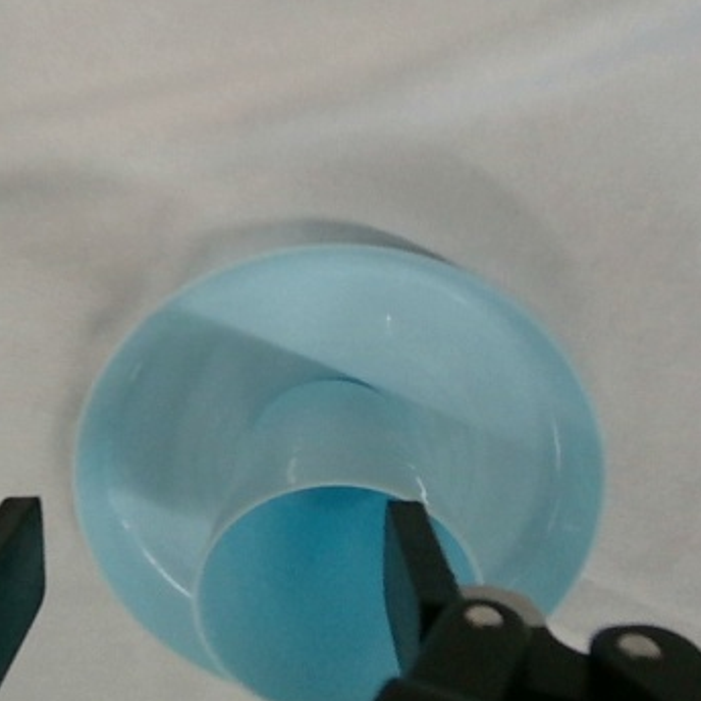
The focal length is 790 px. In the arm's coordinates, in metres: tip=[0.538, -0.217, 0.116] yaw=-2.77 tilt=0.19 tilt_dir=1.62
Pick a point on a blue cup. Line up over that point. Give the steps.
Blue cup: at (310, 386)
Going straight down, the gripper lands at: (250, 357)
Error right in the picture ≈ 0.021 m
Error up in the picture ≈ -0.012 m
Picture right, in the arm's axes = (cos(yaw), sin(yaw)) = (cos(-2.77), sin(-2.77)) = (-0.932, -0.363)
Picture up, in the arm's axes = (-sin(yaw), cos(yaw)) = (0.363, -0.932)
Move = error right × picture right + error up × picture up = 0.021 × (-0.932, -0.363) + (-0.012) × (0.363, -0.932) = (-0.024, 0.004) m
New position = tip + move = (0.538, -0.217) + (-0.024, 0.004) = (0.514, -0.213) m
Distance to move = √((-0.024)² + 0.004²) = 0.024 m
Lined up already (within 0.02 m)? 0.024 ≥ 0.02, so no
